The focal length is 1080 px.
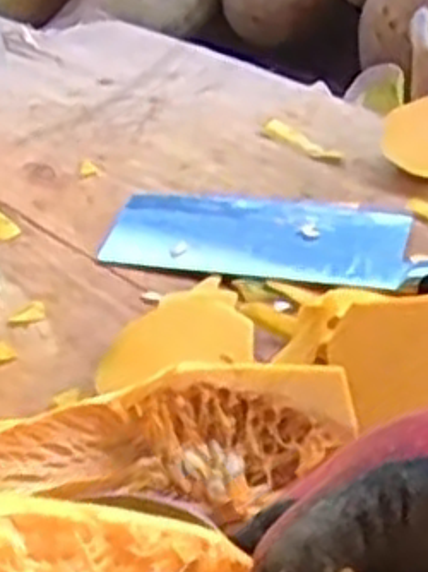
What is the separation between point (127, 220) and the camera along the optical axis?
0.663 m

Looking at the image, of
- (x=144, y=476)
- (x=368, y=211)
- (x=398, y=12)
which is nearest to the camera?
(x=144, y=476)

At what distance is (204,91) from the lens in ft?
2.599

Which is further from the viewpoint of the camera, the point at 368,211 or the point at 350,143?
the point at 350,143

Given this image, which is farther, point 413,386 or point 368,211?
point 368,211

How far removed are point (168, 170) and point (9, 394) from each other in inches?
8.58

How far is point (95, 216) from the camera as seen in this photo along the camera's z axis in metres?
0.670

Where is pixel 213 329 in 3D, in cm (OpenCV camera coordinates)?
(-0.1, 2.3, 57.5)

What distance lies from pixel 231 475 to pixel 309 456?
32mm

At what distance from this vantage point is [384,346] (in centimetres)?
51.6

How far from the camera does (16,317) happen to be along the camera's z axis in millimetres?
590

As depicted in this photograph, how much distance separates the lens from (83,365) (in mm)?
569

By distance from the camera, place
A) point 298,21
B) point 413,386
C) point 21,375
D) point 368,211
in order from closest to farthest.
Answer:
point 413,386
point 21,375
point 368,211
point 298,21

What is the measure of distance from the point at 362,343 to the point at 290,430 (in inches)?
3.95

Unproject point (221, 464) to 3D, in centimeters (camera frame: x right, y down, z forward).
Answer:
(0.3, 6.9, 42.4)

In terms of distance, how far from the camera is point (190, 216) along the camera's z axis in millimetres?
664

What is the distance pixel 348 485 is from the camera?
31.1cm

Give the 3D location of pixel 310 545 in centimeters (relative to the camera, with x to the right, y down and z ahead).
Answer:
(2.6, 7.1, 30.1)

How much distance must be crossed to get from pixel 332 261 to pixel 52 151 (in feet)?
0.742

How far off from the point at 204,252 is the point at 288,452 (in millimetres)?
219

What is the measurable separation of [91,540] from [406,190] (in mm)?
398

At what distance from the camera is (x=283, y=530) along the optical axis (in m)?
0.309
